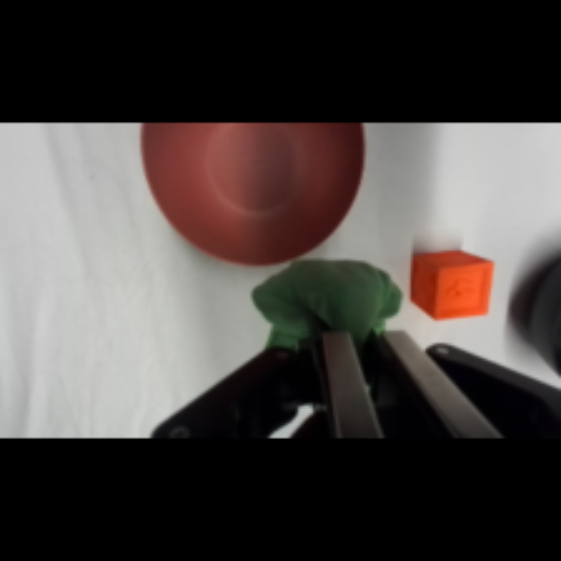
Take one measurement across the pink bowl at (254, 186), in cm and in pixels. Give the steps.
Actual size ≈ 16.4 cm
Edge pixels: (154, 194), (354, 194)
Apparent size = 354 - 154 = 200 px
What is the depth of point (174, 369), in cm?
35.5
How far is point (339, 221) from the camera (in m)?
0.255
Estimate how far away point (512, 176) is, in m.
0.316
